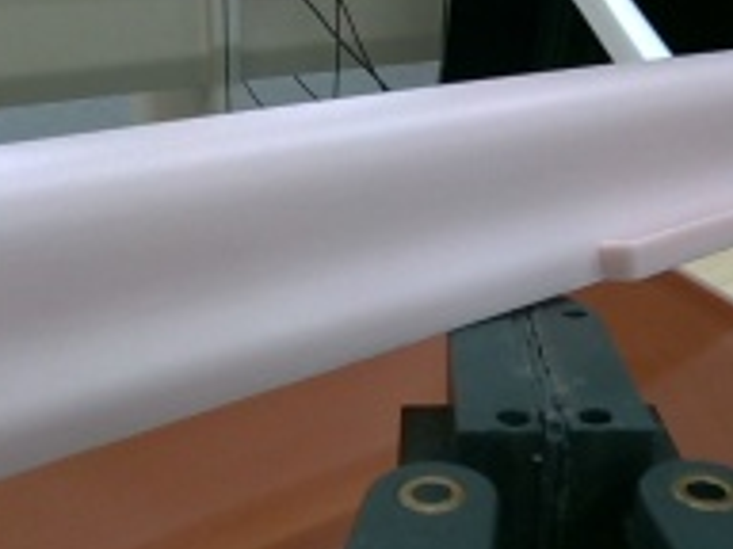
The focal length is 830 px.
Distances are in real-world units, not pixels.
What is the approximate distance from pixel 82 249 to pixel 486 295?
0.047 m

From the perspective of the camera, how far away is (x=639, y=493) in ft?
0.227

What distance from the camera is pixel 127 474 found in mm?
263

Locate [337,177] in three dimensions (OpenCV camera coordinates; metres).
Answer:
(-0.003, -0.010, 0.089)

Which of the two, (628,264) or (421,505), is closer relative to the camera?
(421,505)

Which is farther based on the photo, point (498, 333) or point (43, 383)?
point (498, 333)

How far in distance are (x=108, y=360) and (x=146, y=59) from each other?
5.290ft

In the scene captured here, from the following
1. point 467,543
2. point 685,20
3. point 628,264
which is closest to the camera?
point 467,543

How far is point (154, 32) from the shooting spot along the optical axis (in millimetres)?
1576

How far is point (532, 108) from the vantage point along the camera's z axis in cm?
10.2

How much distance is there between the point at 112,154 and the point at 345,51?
173.1cm

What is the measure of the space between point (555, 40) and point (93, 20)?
0.812 meters

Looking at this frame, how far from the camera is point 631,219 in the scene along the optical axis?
11.8 cm

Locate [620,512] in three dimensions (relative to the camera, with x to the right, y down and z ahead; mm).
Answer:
(25, 23, 78)

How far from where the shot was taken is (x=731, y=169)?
0.133 meters

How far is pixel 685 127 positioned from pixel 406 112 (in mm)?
53

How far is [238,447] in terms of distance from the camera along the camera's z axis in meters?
0.280

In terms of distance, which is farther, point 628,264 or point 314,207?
point 628,264

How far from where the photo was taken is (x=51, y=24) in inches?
58.64

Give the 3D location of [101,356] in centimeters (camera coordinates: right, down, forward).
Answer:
(-2.5, 0.8, 8.0)

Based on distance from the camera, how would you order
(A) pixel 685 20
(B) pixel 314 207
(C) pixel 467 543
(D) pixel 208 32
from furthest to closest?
(D) pixel 208 32 → (A) pixel 685 20 → (B) pixel 314 207 → (C) pixel 467 543

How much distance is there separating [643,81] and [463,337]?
1.94 inches

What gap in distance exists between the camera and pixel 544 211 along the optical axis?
0.106m
